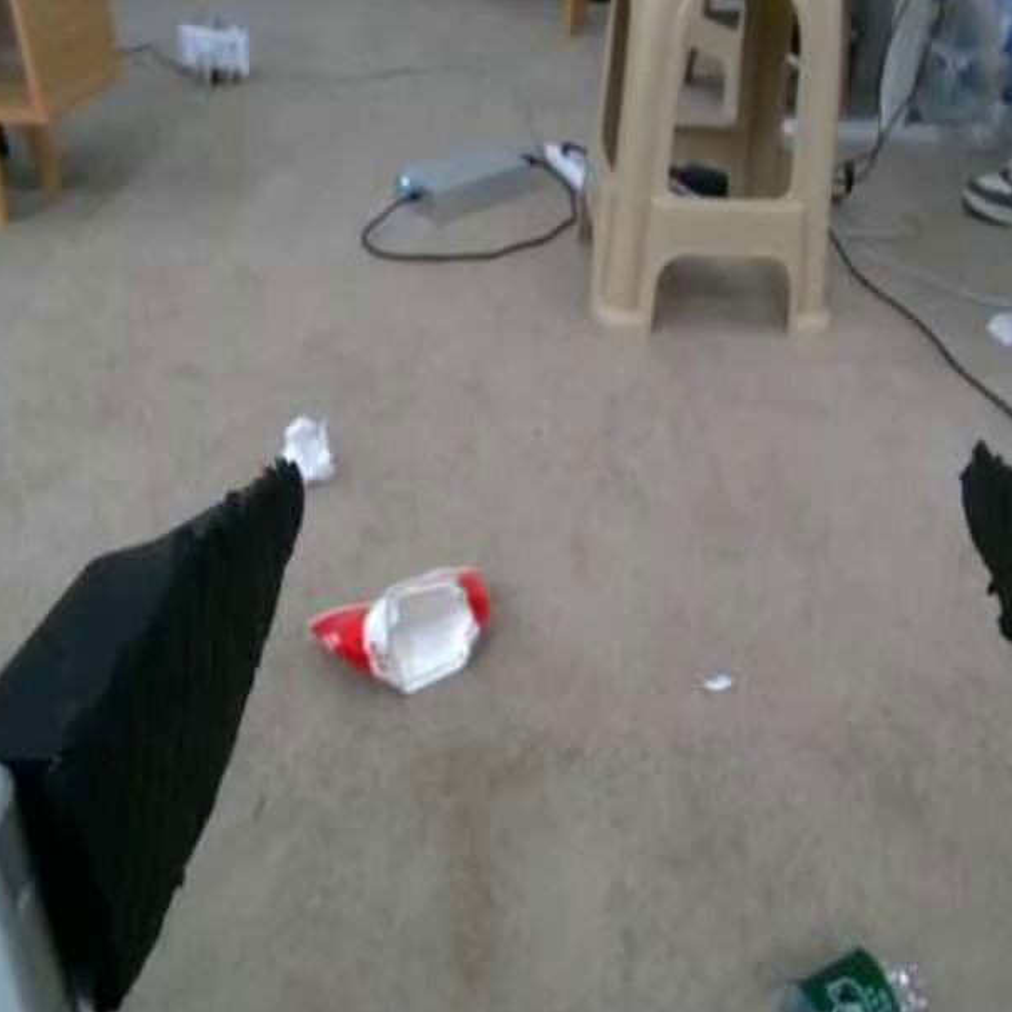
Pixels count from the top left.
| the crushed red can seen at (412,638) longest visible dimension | 0.13 m. |
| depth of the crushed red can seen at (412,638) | 0.72 m. |
